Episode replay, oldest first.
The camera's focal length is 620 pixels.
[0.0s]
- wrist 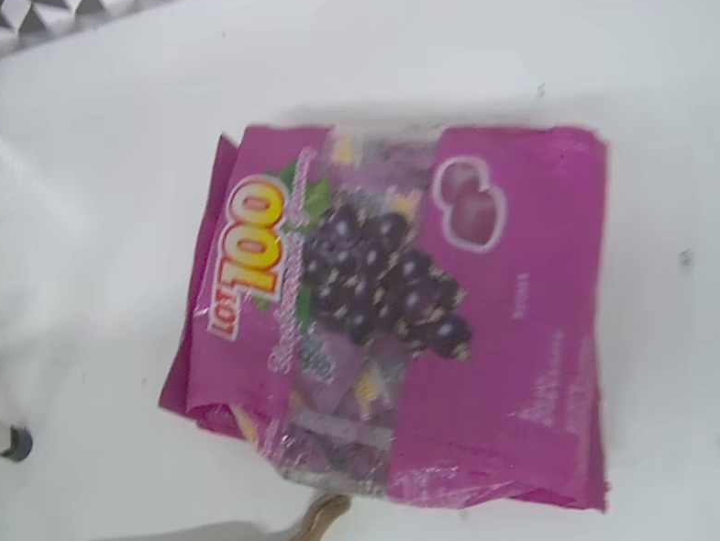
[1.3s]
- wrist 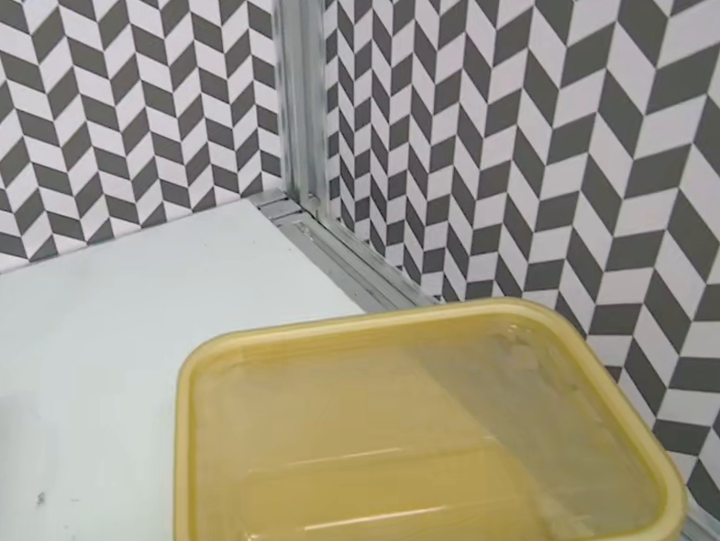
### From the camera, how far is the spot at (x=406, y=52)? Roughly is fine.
Roughly 45 centimetres.

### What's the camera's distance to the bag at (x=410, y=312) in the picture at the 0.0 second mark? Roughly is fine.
Roughly 23 centimetres.

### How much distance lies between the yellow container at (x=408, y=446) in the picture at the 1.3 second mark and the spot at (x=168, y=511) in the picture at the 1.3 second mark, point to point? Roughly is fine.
Roughly 12 centimetres.

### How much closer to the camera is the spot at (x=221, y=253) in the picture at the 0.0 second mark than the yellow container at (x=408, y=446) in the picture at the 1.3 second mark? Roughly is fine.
6 centimetres.

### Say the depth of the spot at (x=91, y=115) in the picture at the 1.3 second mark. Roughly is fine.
Roughly 46 centimetres.

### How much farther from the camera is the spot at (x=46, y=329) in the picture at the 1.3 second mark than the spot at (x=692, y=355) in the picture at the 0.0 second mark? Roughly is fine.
12 centimetres.

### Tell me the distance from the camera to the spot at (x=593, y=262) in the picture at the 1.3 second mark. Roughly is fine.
Roughly 37 centimetres.

